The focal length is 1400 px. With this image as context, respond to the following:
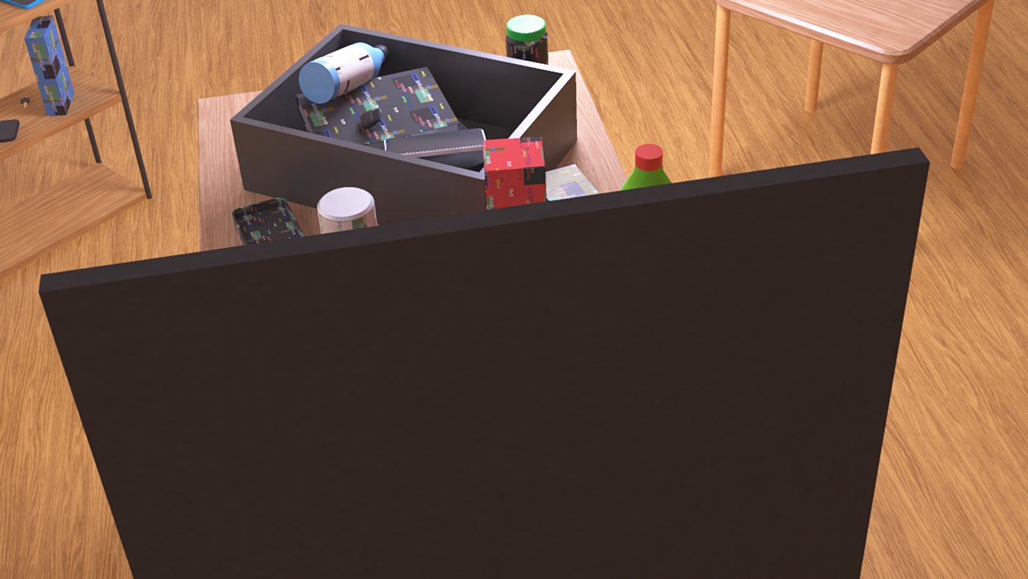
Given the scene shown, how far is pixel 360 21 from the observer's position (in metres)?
3.744

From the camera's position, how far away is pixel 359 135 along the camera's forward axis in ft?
6.539

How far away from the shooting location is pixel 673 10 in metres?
3.713

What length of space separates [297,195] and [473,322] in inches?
40.15

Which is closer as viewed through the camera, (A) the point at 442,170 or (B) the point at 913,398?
(A) the point at 442,170

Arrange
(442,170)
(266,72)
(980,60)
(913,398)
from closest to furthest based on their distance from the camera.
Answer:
(442,170) → (913,398) → (980,60) → (266,72)

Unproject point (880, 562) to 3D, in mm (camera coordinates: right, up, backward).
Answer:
(586, -437, -2241)

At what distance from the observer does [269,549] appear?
1.140m

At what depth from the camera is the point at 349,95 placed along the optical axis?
2.053 metres

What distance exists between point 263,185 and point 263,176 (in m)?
0.016

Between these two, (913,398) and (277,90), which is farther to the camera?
(913,398)

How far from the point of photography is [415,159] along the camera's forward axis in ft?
6.132

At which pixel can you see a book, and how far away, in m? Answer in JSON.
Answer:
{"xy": [397, 105], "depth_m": 2.042}

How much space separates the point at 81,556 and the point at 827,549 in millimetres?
1468

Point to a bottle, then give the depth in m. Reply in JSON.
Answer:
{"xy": [341, 71], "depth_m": 2.001}

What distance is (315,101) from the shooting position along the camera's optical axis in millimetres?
2010

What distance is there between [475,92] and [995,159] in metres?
1.497

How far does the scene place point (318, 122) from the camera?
6.591 ft

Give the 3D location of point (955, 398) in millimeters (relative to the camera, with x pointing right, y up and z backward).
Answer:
(796, -197, -2524)
